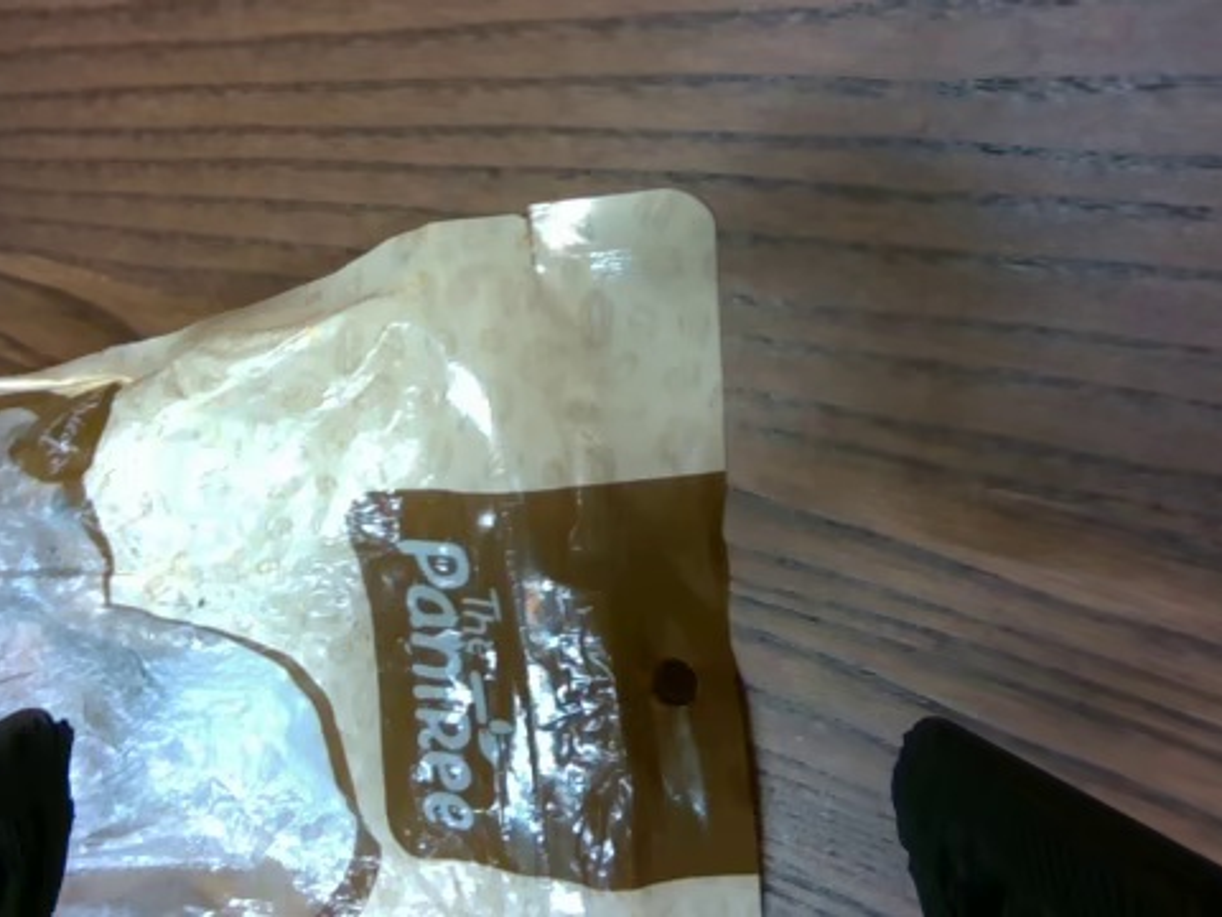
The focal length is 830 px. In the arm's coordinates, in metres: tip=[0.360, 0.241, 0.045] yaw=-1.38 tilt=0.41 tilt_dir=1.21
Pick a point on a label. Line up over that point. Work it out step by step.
Label: at (568, 767)
Going straight down, the gripper lands at: (594, 619)
Offset right in the image ≈ -0.003 m
Offset up in the image ≈ -0.026 m
Image right, in the arm's axes = (cos(yaw), sin(yaw)) = (cos(-1.38), sin(-1.38)) = (0.190, -0.982)
Image up, in the arm's axes = (-sin(yaw), cos(yaw)) = (0.982, 0.190)
Move = offset right × image right + offset up × image up = -0.003 × (0.190, -0.982) + (-0.026) × (0.982, 0.190) = (-0.026, -0.002) m
New position = tip + move = (0.360, 0.241) + (-0.026, -0.002) = (0.334, 0.239) m
Length of the move = √((-0.026)² + (-0.002)²) = 0.026 m
Lined up before moving (within 0.02 m)? 0.026 ≥ 0.02, so no
